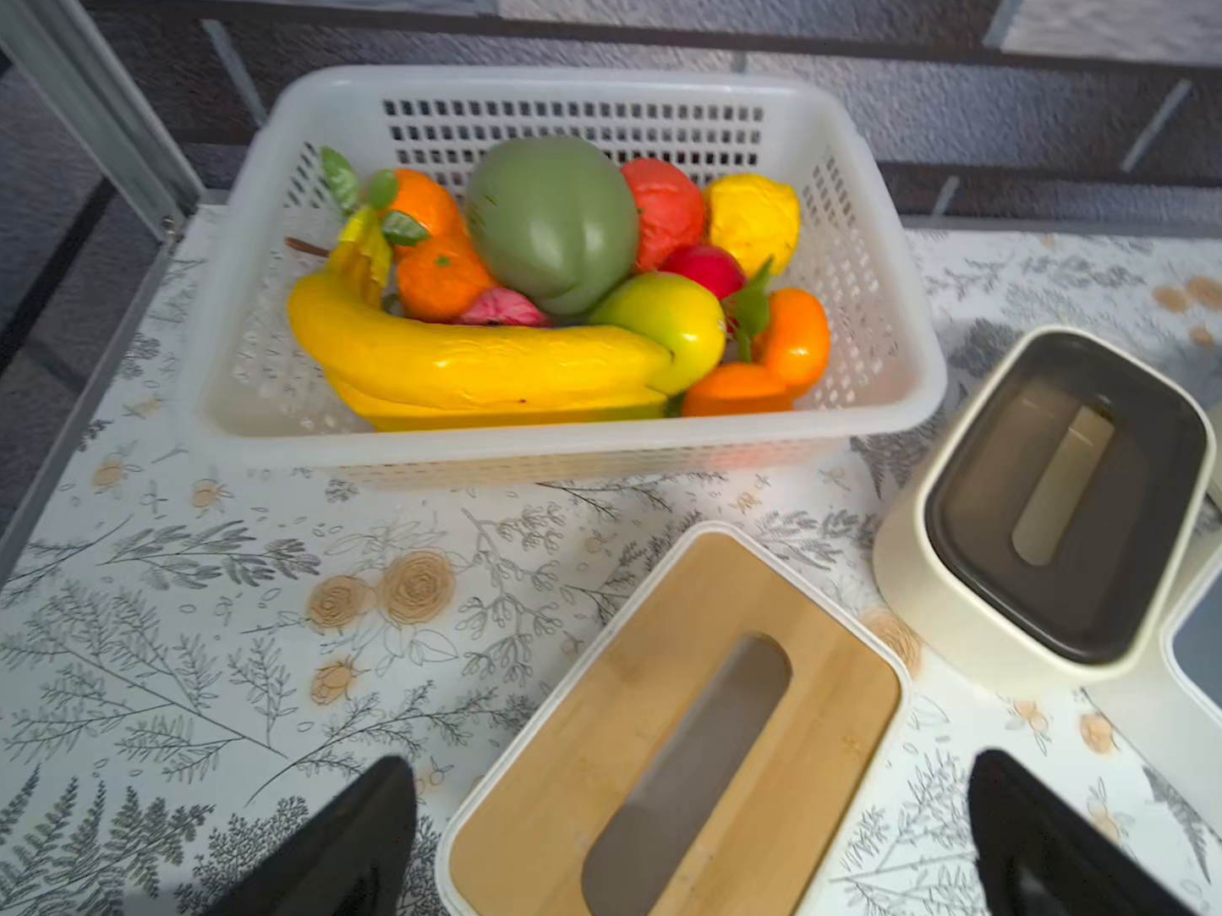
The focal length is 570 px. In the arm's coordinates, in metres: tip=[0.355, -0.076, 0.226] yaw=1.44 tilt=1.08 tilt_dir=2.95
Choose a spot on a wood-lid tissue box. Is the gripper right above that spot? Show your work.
Wood-lid tissue box: at (567, 786)
Spot straight below the gripper: (638, 837)
Offset right in the image: about -0.028 m
Offset up in the image: about 0.016 m
Image right, in the arm's axes = (cos(yaw), sin(yaw)) = (cos(1.44), sin(1.44)) = (0.130, 0.991)
Image up, in the arm's axes = (-sin(yaw), cos(yaw)) = (-0.991, 0.130)
Move = offset right * image right + offset up * image up = -0.028 * (0.130, 0.991) + 0.016 * (-0.991, 0.130) = (-0.019, -0.026) m
Goal = tip + move = (0.355, -0.076) + (-0.019, -0.026) = (0.336, -0.102) m
Distance to move = sqrt((-0.019)^2 + (-0.026)^2) = 0.032 m
Lined up (within 0.02 m)? 0.032 >= 0.02, so no
